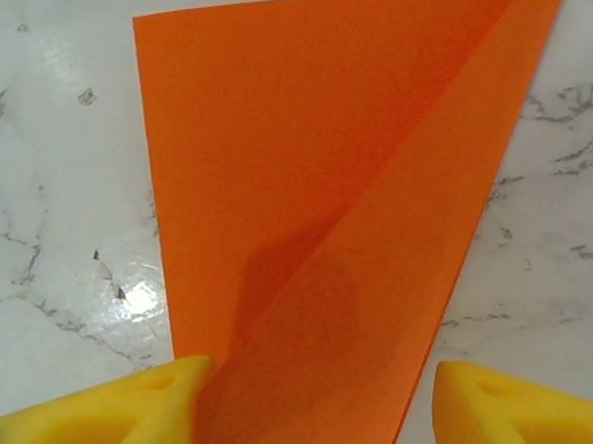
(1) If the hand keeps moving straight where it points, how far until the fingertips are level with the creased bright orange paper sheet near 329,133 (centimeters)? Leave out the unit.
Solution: 3.2
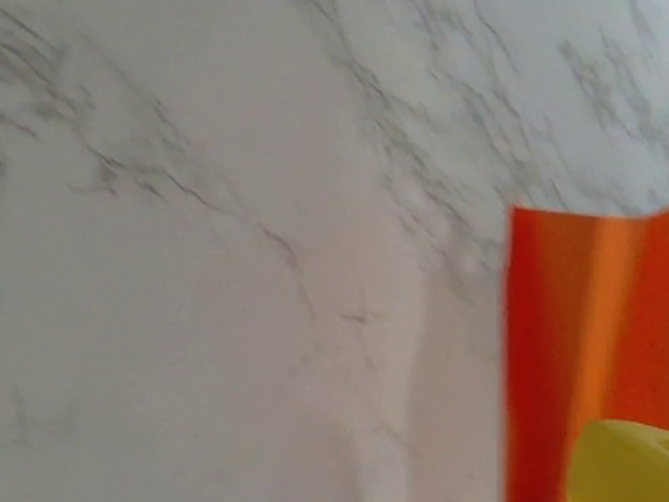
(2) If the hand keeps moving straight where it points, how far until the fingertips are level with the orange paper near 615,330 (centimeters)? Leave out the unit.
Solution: 10.1
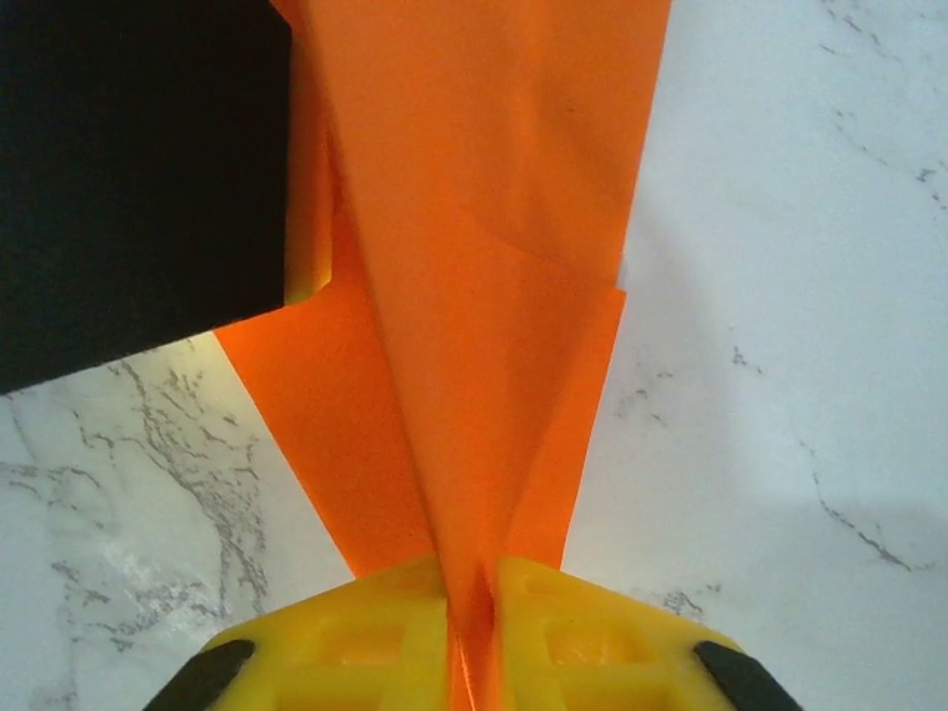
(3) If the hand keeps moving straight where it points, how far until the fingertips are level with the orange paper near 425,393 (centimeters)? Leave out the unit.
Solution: 2.2
